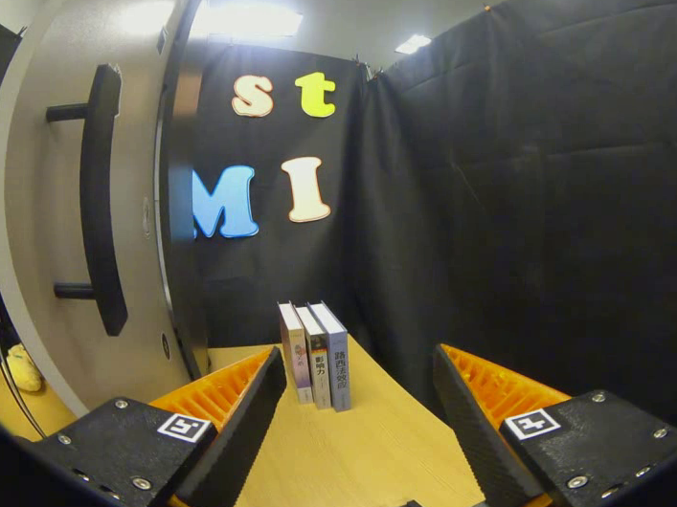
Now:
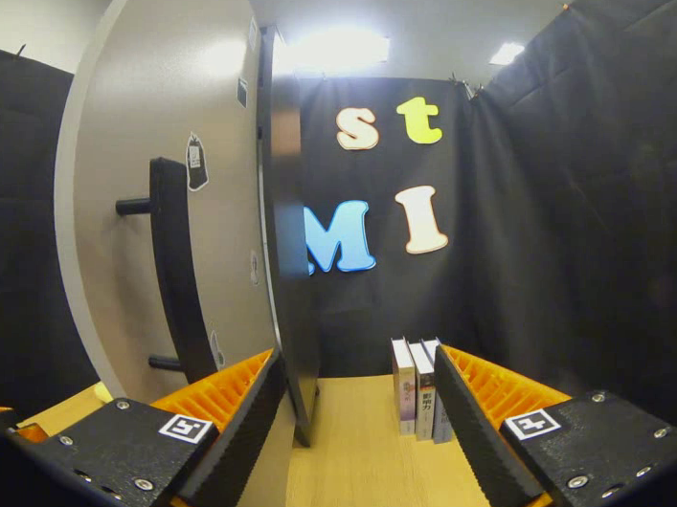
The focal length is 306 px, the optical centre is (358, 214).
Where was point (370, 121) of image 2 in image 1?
[266, 90]
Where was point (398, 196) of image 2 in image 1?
[285, 165]
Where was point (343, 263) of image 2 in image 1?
[226, 229]
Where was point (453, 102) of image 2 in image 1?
[351, 81]
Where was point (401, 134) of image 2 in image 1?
[295, 105]
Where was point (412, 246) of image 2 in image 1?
[295, 214]
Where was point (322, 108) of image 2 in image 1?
[222, 73]
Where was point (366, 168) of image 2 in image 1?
[256, 135]
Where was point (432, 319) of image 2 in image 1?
[312, 287]
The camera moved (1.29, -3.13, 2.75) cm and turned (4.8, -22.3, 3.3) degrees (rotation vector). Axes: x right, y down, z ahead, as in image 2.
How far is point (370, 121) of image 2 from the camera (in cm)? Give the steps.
Match in image 1: (266, 90)
Lens distortion: too large to triangulate
Estimated depth ≈ 130.6 cm
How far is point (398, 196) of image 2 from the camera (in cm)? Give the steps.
Match in image 1: (285, 165)
Lens distortion: too large to triangulate
Estimated depth ≈ 122.3 cm
